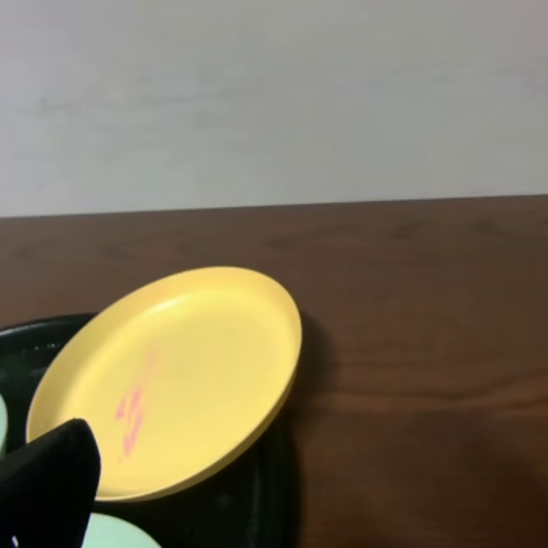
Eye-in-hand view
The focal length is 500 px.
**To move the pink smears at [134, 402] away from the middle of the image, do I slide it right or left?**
left

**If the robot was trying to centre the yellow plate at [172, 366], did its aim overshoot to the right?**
yes

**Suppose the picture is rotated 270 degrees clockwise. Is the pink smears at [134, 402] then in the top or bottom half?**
bottom

